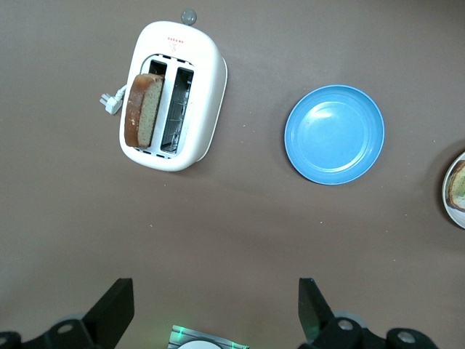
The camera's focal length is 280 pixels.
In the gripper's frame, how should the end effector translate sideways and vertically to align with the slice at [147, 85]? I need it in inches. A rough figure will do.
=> Shift 4 in left and 6 in up.
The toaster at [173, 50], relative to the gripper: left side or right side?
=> That's left.
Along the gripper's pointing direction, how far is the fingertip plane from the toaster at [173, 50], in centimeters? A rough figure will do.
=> Roughly 26 cm.
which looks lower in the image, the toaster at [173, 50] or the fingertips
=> In the image, the fingertips appear lower than the toaster at [173, 50].
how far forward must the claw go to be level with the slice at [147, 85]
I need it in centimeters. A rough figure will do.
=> Roughly 21 cm ahead of the tips.
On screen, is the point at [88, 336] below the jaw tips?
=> Yes.
